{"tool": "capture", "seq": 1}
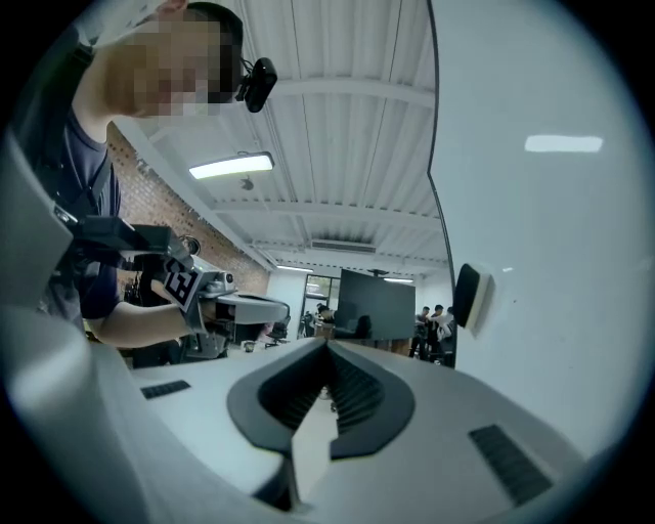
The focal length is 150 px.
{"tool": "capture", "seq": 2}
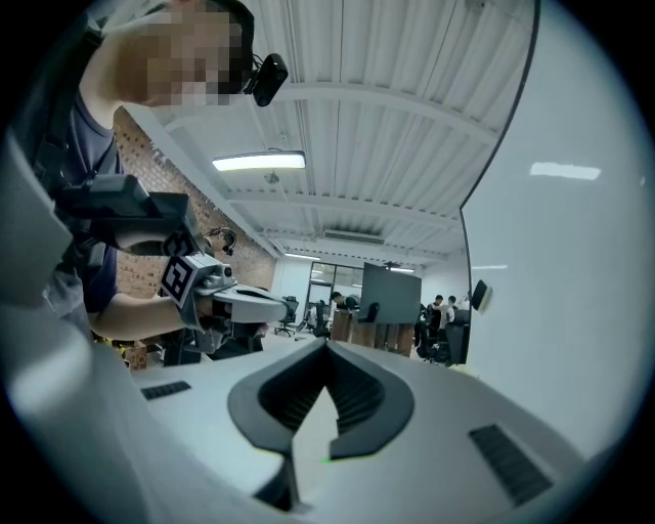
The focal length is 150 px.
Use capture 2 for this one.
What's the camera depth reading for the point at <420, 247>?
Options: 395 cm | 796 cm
395 cm
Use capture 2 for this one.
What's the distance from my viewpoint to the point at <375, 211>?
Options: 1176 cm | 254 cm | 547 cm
254 cm
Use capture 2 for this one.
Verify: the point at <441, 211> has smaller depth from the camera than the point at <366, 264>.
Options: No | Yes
No
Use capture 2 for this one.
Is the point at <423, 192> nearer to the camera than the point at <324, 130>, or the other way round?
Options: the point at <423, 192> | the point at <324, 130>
the point at <324, 130>
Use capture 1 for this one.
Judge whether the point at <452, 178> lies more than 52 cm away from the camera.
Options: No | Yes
No
